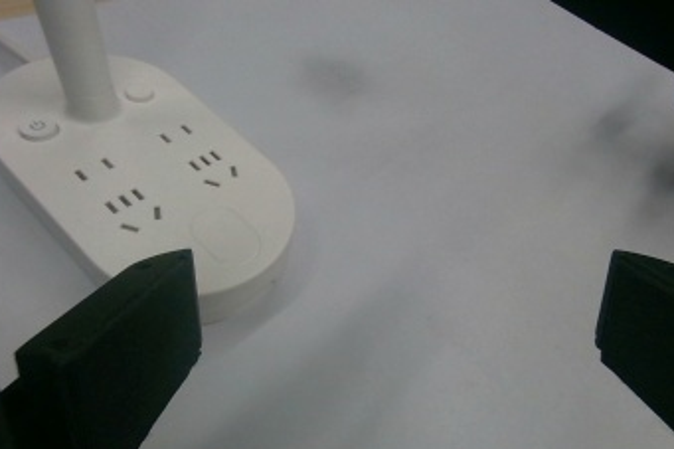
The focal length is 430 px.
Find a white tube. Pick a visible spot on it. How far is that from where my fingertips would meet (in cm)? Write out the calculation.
Where the fingertips would meet: pixel (394, 266), depth ≈ 11.4 cm
White tube: pixel (85, 93), depth ≈ 20.3 cm
Forward = object depth − fingertip depth = 20.3 − 11.4 = 8.9 cm
Right of the fingertips ≈ -13.9 cm
Down from the fingertips ≈ -7.6 cm
Straight-line distance = √(forward² + right² + down²) = √(8.9² + (-13.9)² + (-7.6)²) = 18.2 cm
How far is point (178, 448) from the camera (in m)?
0.17
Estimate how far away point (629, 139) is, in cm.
39.8
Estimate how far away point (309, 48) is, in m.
0.36
